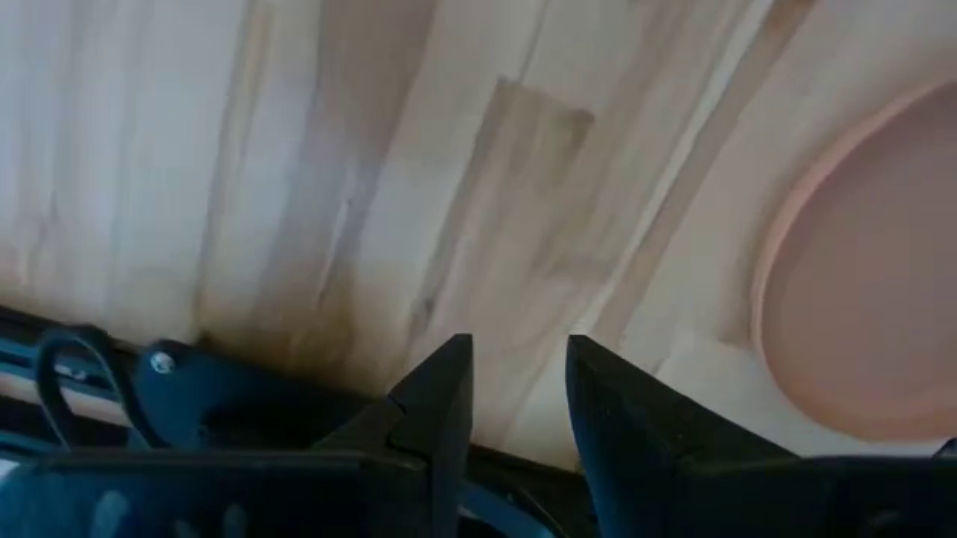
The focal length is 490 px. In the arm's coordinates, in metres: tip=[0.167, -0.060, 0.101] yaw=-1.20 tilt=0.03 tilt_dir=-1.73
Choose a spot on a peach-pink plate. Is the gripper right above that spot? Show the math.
Peach-pink plate: at (856, 275)
Spot straight below the gripper: (498, 221)
Gap right in the image ≈ 0.177 m
Gap up in the image ≈ -0.030 m
Image right, in the arm's axes = (cos(yaw), sin(yaw)) = (cos(-1.20), sin(-1.20)) = (0.362, -0.932)
Image up, in the arm's axes = (-sin(yaw), cos(yaw)) = (0.932, 0.362)
Move = gap right × image right + gap up × image up = 0.177 × (0.362, -0.932) + (-0.030) × (0.932, 0.362) = (0.036, -0.176) m
New position = tip + move = (0.167, -0.060) + (0.036, -0.176) = (0.203, -0.236) m
Length of the move = √(0.036² + (-0.176)²) = 0.180 m
Lined up (within 0.02 m)? 0.180 ≥ 0.02, so no
